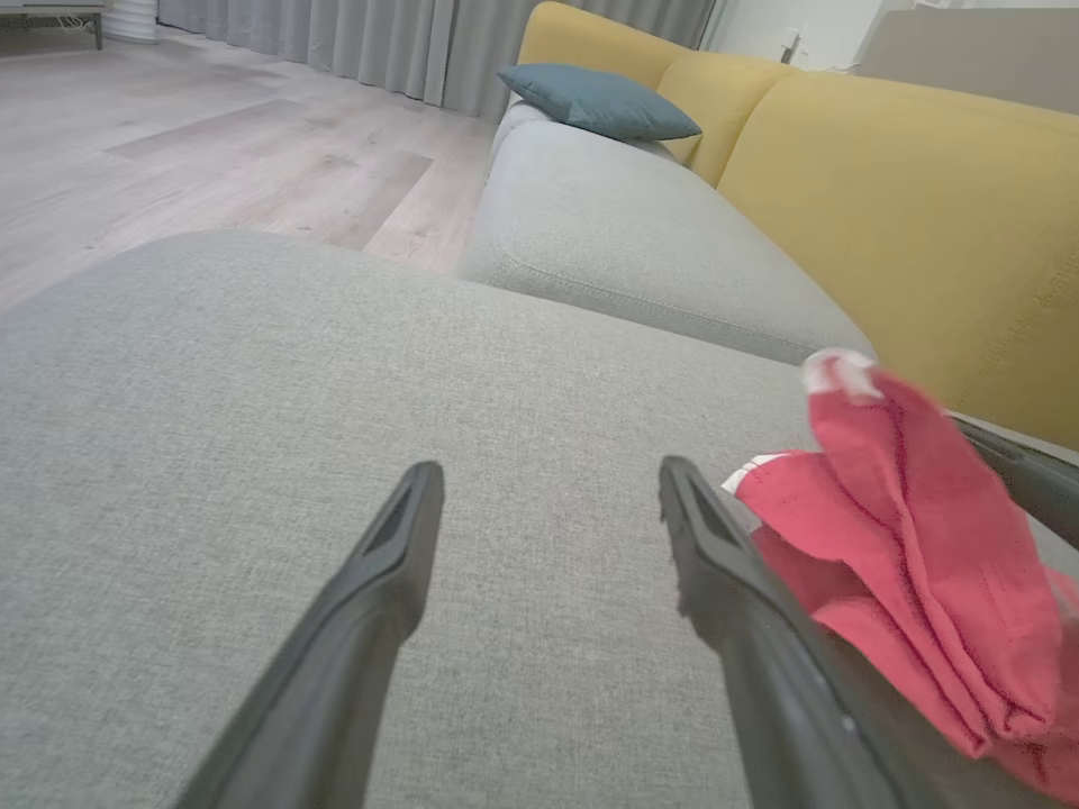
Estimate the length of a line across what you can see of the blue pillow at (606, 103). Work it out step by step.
Real size ≈ 66.0 cm
Edge pixels: (501, 70), (701, 133)
Size in pixels = √((701 - 501)² + (133 - 70)²) = 210 px
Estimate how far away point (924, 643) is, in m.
0.173
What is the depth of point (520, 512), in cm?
23.8
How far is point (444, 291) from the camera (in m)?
0.415
